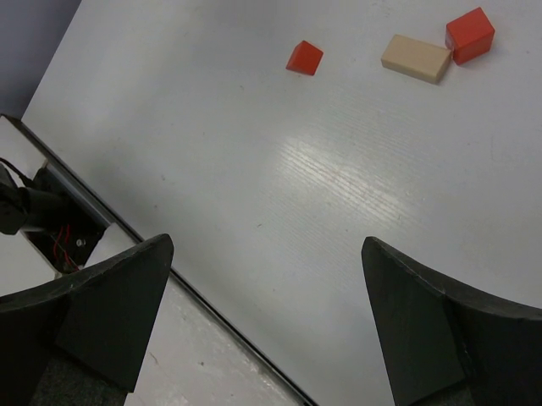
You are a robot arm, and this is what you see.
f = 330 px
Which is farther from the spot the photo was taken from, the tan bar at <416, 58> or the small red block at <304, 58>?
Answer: The small red block
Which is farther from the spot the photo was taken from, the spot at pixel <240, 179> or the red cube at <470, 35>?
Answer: The spot at pixel <240, 179>
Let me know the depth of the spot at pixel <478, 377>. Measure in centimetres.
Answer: 6.4 cm
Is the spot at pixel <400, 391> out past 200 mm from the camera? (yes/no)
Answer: No
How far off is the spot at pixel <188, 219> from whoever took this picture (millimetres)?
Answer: 418 mm
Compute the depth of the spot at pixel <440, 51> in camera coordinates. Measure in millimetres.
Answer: 305 mm
